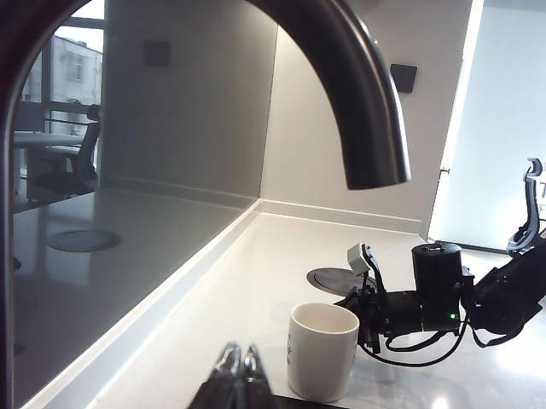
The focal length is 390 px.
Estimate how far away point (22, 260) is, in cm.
33.2
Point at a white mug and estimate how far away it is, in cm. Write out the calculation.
Pixel: (310, 357)
Edges: (287, 349), (354, 356)
Span in pixels = √((354 − 287)² + (356 − 349)²) = 67 px
True span ≈ 8.2 cm
Depth = focal length × true span / span in pixels = 390 × 8.2 / 67 = 47.7 cm
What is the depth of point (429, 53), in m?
1.215
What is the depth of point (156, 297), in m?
0.579
